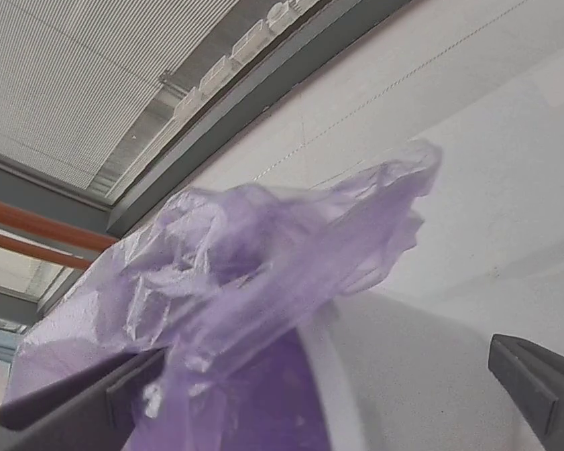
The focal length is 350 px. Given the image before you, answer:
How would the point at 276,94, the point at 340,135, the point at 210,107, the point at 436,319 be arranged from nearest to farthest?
the point at 436,319
the point at 340,135
the point at 276,94
the point at 210,107

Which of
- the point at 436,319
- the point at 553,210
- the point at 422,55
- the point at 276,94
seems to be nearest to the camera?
the point at 553,210

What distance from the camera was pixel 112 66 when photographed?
633mm

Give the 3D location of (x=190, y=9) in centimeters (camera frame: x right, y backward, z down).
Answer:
(-17.1, -53.8, -37.0)

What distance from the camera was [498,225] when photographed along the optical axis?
27.3 centimetres

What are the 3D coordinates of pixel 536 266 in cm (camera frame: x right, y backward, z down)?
(20.5, -24.0, 3.9)

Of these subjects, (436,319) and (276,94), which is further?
(276,94)

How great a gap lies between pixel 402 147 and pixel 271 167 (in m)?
0.241

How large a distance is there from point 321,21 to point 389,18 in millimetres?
112

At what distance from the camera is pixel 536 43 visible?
0.273m

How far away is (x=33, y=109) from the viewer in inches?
28.13

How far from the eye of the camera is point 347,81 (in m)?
0.487

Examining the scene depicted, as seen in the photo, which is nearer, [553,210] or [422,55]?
[553,210]

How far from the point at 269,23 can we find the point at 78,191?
0.751m

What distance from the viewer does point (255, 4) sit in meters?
0.532

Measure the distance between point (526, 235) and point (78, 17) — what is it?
29.88 inches

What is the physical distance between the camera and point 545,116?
257mm

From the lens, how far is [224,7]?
0.537 metres

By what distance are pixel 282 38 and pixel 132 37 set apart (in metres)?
0.286

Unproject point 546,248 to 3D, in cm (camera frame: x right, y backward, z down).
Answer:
(21.3, -23.7, 2.5)

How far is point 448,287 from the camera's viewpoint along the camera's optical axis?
29.6 cm

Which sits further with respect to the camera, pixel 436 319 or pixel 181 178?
pixel 181 178

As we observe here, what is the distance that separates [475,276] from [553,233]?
7.7cm
